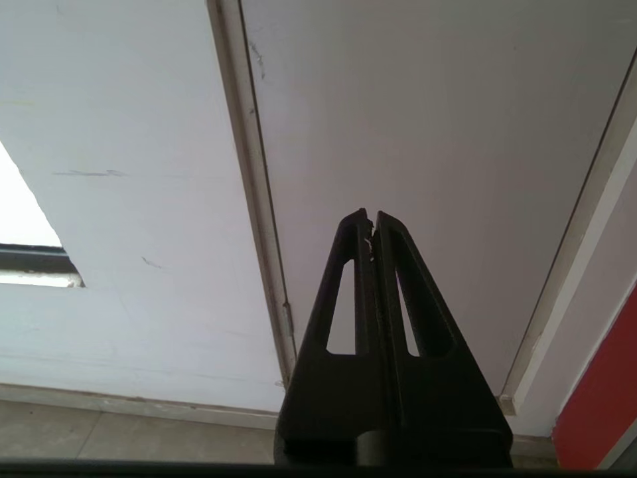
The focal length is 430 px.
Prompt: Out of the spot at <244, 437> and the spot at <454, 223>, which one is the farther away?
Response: The spot at <244, 437> is the more distant one.

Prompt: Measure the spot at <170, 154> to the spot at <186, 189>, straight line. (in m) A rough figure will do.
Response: It's about 0.07m.

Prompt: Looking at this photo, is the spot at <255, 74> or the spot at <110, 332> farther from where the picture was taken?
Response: The farther one is the spot at <110, 332>.

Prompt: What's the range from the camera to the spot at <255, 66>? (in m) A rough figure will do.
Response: Maybe 0.63m.

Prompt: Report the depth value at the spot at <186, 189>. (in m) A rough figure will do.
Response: 0.74m, roughly.

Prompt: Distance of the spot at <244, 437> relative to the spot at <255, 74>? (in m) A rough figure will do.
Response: I get 0.96m.

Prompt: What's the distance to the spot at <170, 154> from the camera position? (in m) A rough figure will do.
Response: About 0.70m.

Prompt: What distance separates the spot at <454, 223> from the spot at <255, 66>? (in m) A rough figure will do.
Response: 0.41m

